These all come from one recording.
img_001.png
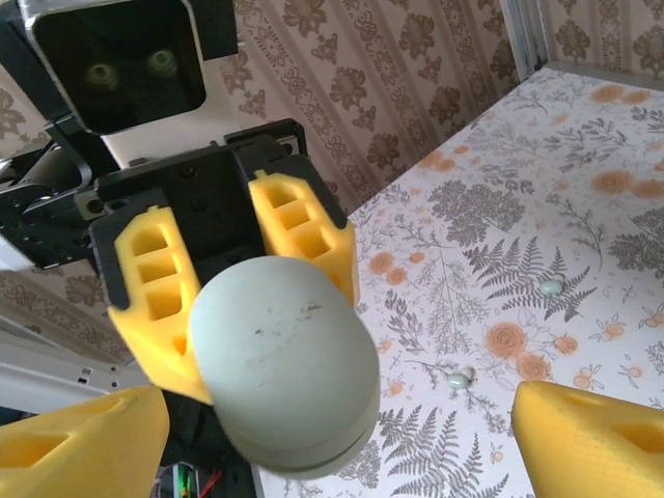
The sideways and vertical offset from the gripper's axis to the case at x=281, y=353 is 0.5 inches left and 0.4 inches up.
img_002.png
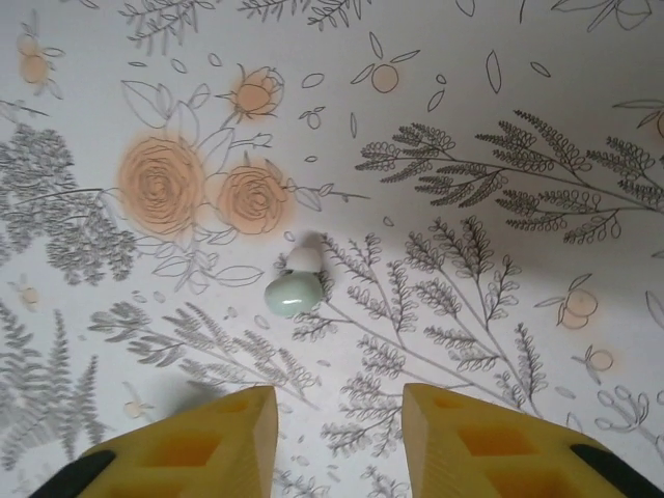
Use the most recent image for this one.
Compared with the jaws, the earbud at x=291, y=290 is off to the left.
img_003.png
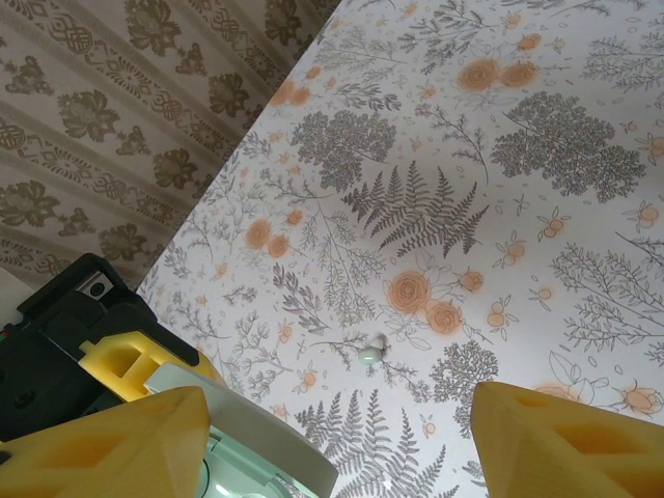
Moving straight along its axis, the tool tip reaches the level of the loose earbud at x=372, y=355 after 8.5 inches.
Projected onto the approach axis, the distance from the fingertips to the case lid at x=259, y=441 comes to 0.6 inches.
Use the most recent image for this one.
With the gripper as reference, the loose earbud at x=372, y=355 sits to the right.
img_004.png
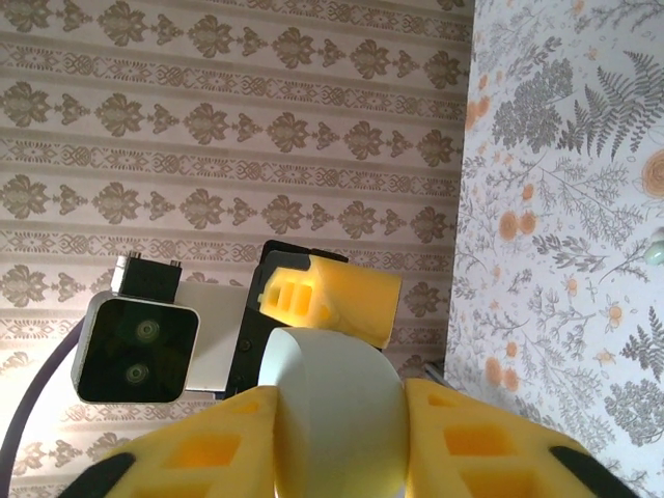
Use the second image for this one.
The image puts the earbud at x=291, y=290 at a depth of 5.9 inches.
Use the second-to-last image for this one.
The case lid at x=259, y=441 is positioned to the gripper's left.
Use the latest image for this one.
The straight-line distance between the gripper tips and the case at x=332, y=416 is 0.6 inches.
